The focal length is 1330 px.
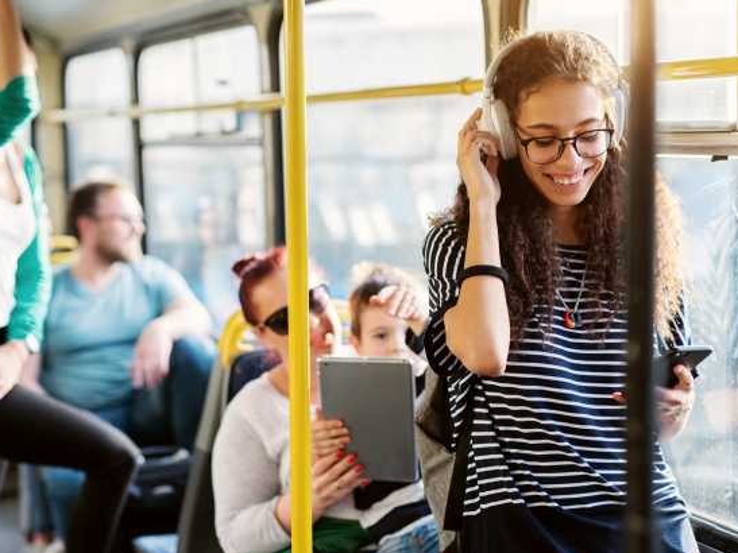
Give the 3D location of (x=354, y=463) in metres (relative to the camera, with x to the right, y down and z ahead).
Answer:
(-0.03, 0.34, 2.39)

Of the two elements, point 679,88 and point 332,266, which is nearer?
point 679,88

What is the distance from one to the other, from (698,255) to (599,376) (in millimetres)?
613

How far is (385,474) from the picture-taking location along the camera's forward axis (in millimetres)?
2341

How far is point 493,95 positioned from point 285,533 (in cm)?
104

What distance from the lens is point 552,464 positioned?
6.21ft

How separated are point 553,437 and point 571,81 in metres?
0.51

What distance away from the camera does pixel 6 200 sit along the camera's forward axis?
309 centimetres

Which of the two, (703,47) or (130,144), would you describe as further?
(130,144)

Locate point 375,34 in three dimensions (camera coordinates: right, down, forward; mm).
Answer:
(19, -687, 3772)

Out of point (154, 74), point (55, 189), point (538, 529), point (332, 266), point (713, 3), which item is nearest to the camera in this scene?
point (538, 529)

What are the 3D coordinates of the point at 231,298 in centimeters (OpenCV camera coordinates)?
(-52, 8, 500)

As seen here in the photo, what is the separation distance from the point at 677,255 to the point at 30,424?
1622mm

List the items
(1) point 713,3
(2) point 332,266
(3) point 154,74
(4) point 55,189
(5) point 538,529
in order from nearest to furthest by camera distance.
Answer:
(5) point 538,529
(1) point 713,3
(2) point 332,266
(3) point 154,74
(4) point 55,189

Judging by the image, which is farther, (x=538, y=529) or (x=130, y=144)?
(x=130, y=144)

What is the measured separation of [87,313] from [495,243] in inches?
121

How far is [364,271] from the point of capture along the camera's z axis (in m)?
2.84

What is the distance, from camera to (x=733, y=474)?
7.80ft

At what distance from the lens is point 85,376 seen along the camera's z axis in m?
4.70

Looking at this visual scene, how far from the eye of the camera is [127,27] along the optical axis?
5.43 metres

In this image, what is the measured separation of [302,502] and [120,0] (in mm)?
3711

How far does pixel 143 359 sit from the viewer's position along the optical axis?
4.35m

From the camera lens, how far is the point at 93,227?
468 cm
